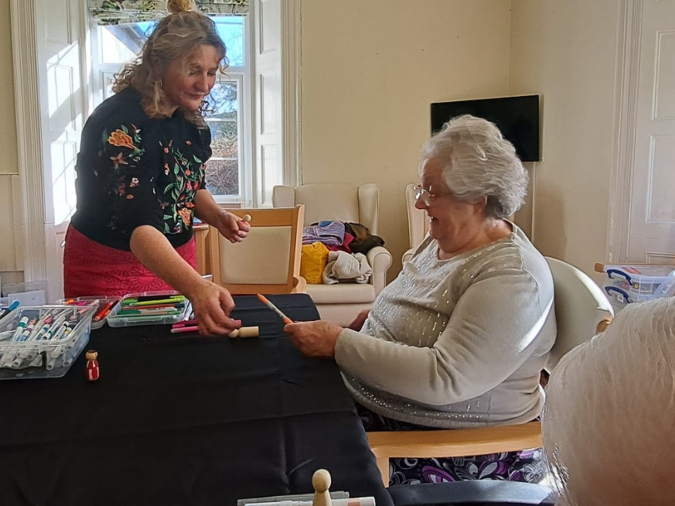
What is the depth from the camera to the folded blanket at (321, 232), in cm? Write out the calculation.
Edges: (303, 232), (345, 235)
Actual span parallel to the image plane ≈ 26.4 cm
Span in pixels = √((345 − 303)² + (235 − 232)²) = 42 px
Focal length ≈ 590 px
Depth = focal length × actual span / span in pixels = 590 × 26.4 / 42 = 370.9 cm
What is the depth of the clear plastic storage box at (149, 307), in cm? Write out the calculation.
Edges: (107, 315), (192, 311)
Actual span parallel to the image plane ≈ 20.5 cm
Span in pixels = √((192 − 107)² + (315 − 311)²) = 85 px
Depth = focal length × actual span / span in pixels = 590 × 20.5 / 85 = 142.3 cm
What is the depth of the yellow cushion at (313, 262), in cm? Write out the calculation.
Edges: (317, 241), (313, 284)
Actual span parallel to the image plane ≈ 24.8 cm
Span in pixels = √((317 − 313)² + (284 − 241)²) = 43 px
Depth = focal length × actual span / span in pixels = 590 × 24.8 / 43 = 340.3 cm
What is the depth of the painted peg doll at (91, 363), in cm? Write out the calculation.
Edges: (91, 350), (93, 381)
Actual span parallel to the image plane ≈ 5.7 cm
Span in pixels = √((93 − 91)² + (381 − 350)²) = 31 px
Depth = focal length × actual span / span in pixels = 590 × 5.7 / 31 = 108.5 cm
